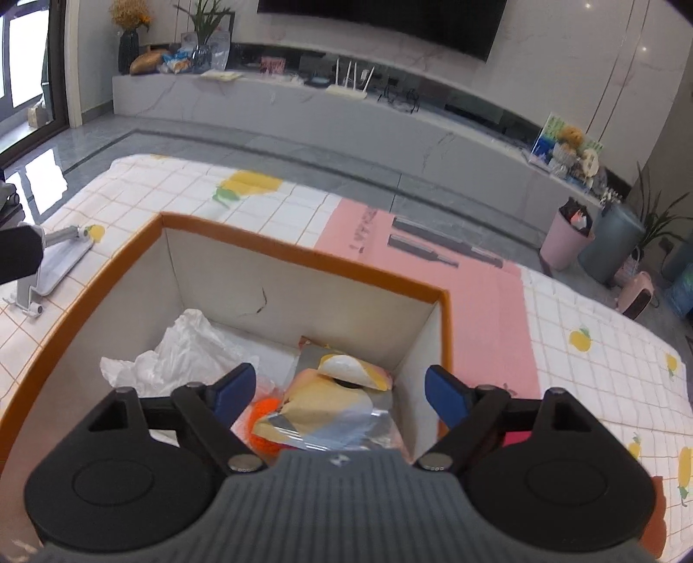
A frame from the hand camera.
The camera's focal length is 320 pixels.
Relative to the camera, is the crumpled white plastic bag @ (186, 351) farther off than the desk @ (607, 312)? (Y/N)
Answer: N
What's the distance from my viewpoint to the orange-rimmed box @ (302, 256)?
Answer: ~0.204 m
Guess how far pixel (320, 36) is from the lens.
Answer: ~1.268 m
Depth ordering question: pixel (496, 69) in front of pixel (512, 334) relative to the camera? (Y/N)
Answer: N
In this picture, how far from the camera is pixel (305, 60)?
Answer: ~1.372 m
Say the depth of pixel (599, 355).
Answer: ~0.350 m
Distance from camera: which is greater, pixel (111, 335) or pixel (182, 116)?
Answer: pixel (182, 116)
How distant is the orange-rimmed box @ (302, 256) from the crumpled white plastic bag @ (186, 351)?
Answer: ~0.093 m
